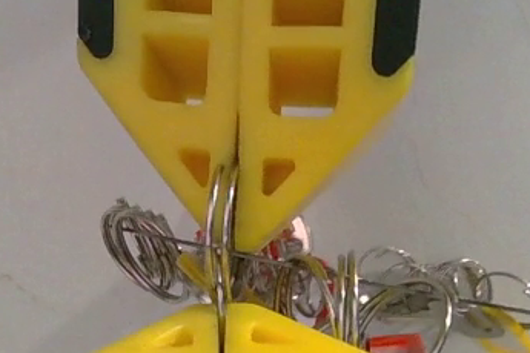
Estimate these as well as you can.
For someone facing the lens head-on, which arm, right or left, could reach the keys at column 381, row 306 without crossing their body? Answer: Left.
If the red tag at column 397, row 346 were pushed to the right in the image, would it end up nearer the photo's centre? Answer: No.
